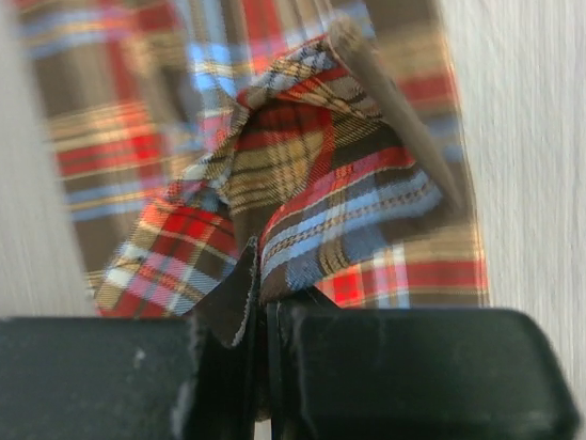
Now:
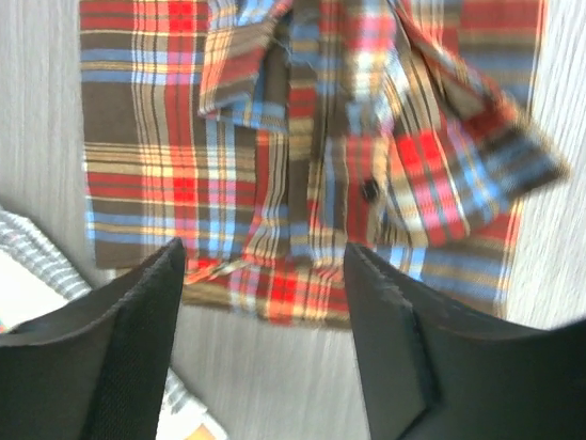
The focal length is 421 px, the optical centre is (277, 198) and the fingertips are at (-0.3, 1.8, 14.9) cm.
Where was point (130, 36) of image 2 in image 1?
[104, 175]
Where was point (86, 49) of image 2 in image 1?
[70, 193]
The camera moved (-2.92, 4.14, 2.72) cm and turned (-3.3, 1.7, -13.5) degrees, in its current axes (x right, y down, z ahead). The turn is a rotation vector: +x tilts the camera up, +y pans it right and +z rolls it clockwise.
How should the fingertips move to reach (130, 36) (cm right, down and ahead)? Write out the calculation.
Match in image 1: (104, 175)
Lens distortion: small
Corrected for the turn = (104, 175) rotated by (3.3, -1.7, 13.5) degrees = (101, 108)
Shift in y = 108 - 36 = 72 px
Pixels from centre = 108 - 198 = -90 px
Depth = (focal length * move down - pixels from centre * move ahead) / shift = (421 * 4.14 - (-90) * 2.72) / 72 = (1742.94 - (-244.8)) / 72 = 1987.74 / 72 = 27.6 cm
Right of the camera ~ -9.7 cm
Down from the camera ~ -10.7 cm
From the fingertips = (right, down, depth) - fingertips = (-9.7, -10.7, 27.6) - (-0.3, 1.8, 14.9) = (-9.4, -12.5, 12.7) cm
Is that point where the fingertips would close? no
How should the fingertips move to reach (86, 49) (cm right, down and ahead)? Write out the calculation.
Match in image 1: (70, 193)
Lens distortion: small
Corrected for the turn = (70, 193) rotated by (3.3, -1.7, 13.5) degrees = (63, 118)
Shift in y = 118 - 49 = 69 px
Pixels from centre = 118 - 198 = -80 px
Depth = (focal length * move down - pixels from centre * move ahead) / shift = (421 * 4.14 - (-80) * 2.72) / 69 = (1742.94 - (-217.6)) / 69 = 1960.54 / 69 = 28.4 cm
Right of the camera ~ -13.0 cm
Down from the camera ~ -10.2 cm
From the fingertips = (right, down, depth) - fingertips = (-13.0, -10.2, 28.4) - (-0.3, 1.8, 14.9) = (-12.7, -12.0, 13.5) cm
Is that point where the fingertips would close? no
